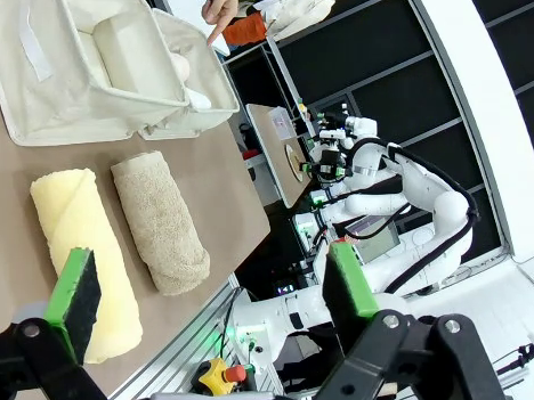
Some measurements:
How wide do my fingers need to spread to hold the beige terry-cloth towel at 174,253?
Somewhere near 87 mm.
